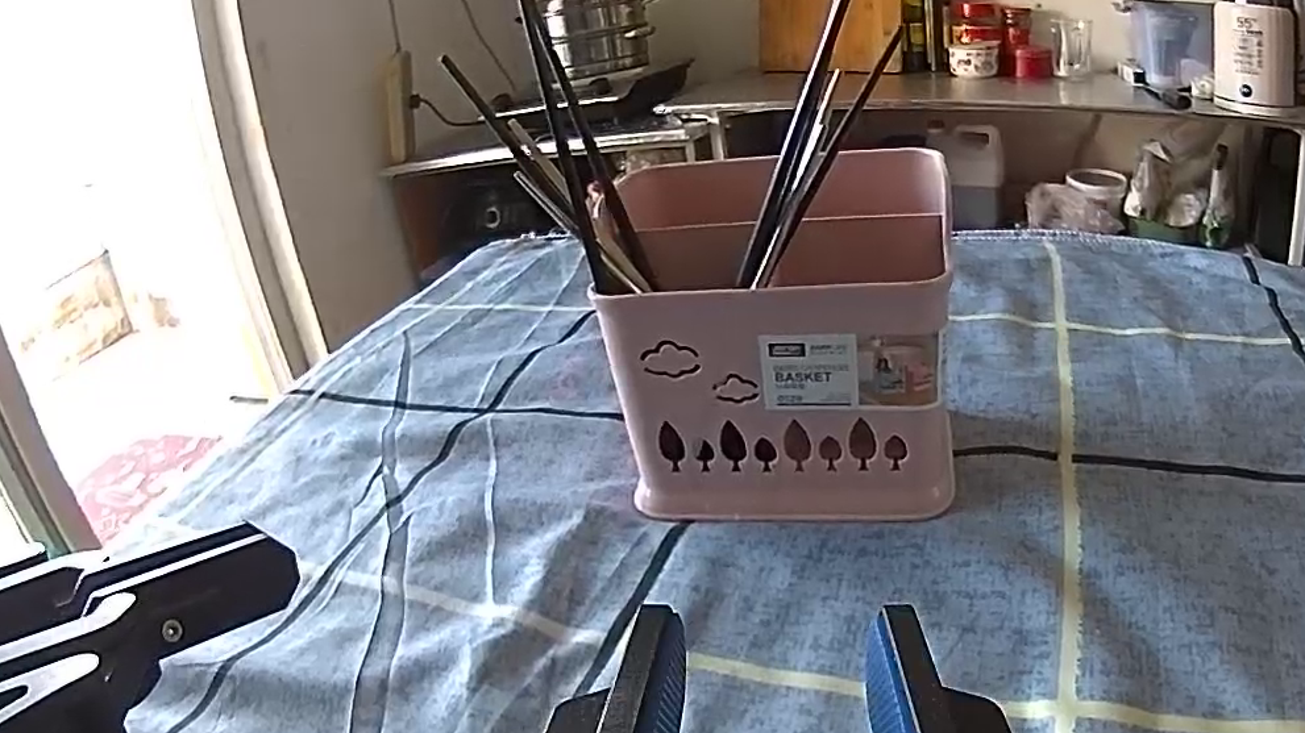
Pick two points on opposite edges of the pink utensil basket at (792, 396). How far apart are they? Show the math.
Real size ≈ 13.9 cm
Edges: (605, 339), (944, 334)
Size in the image = √((944 - 605)² + (339 - 334)²) = 339 px
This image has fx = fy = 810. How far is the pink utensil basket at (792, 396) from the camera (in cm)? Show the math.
Distance = focal length · real size / size in the image = 810 · 13.9 / 339 = 33.2 cm
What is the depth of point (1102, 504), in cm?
33.7
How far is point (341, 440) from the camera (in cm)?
46.7
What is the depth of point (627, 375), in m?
0.34
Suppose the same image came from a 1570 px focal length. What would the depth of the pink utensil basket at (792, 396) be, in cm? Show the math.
Distance = focal length · real size / size in the image = 1570 · 13.9 / 339 = 64.4 cm
